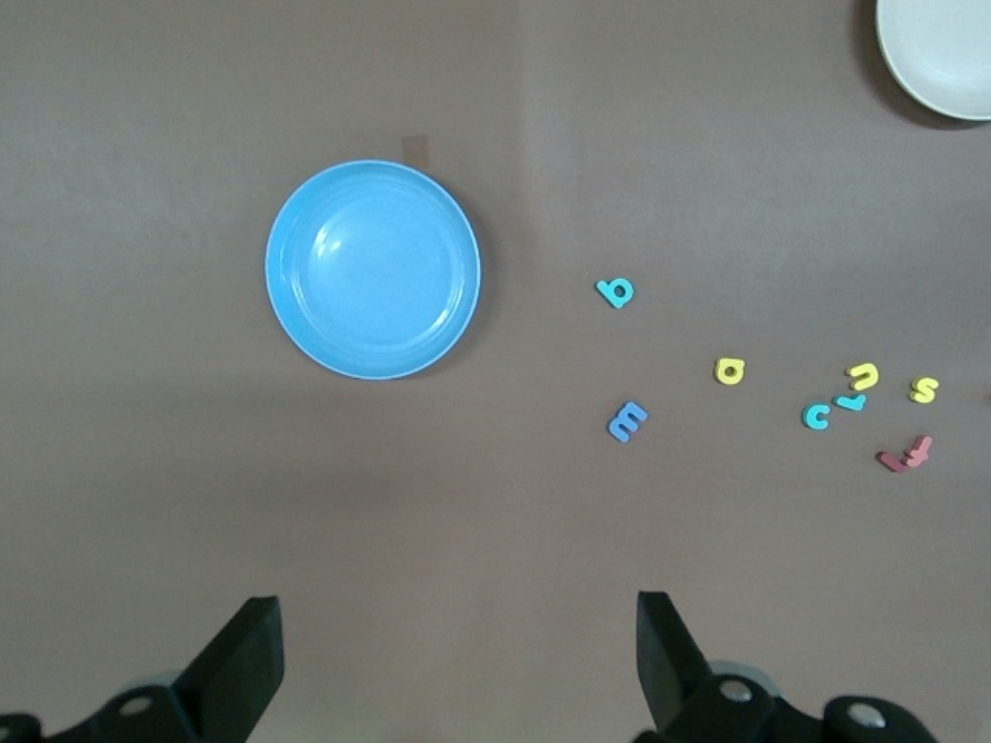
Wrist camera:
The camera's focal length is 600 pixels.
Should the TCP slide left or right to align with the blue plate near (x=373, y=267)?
Should be left.
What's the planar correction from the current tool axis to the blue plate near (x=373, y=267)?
Move the gripper 110mm left and 132mm up.
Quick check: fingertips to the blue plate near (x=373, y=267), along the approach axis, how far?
Roughly 415mm ahead of the tips.
